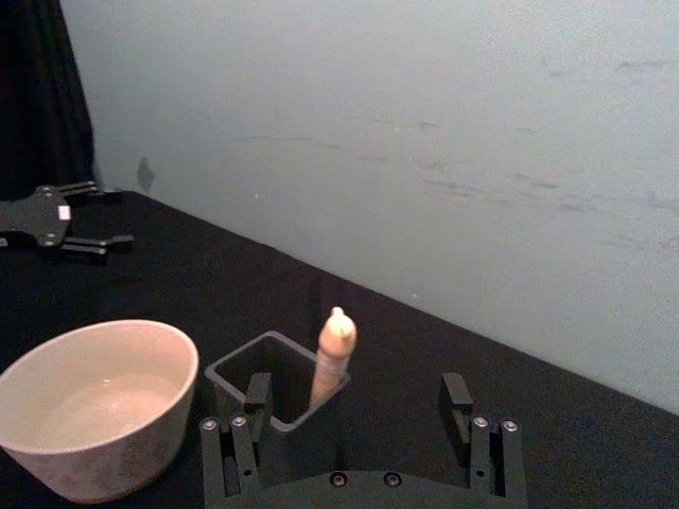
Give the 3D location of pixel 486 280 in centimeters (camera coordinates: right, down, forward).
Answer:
(16.3, 2.8, 45.6)

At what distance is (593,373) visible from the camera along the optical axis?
41.7 cm

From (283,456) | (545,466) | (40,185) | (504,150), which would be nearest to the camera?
(283,456)

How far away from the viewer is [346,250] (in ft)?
1.864

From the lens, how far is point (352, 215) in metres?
0.542

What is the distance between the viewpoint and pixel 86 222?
72.3 cm

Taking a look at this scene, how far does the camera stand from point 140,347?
0.343 metres

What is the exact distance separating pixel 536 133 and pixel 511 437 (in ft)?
1.079

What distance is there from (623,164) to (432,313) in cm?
25.5

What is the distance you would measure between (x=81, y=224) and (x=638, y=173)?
784mm

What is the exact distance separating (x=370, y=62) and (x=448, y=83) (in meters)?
0.095

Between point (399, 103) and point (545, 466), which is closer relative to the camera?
point (545, 466)

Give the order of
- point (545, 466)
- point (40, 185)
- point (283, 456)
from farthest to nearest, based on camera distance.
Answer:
point (40, 185), point (545, 466), point (283, 456)

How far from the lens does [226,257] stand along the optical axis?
61.8cm

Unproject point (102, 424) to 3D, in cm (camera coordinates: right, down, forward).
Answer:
(-18.1, 13.1, 31.9)

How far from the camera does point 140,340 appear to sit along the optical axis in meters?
0.343

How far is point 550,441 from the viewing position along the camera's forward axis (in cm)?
34.2

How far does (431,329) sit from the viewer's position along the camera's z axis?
0.471 meters

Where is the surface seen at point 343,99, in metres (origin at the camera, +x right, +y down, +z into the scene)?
(0.007, -0.185, 0.495)

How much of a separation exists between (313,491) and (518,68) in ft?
1.285

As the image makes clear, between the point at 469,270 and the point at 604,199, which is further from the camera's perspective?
the point at 469,270

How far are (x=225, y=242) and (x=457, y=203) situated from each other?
0.377 meters

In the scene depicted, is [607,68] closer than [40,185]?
Yes
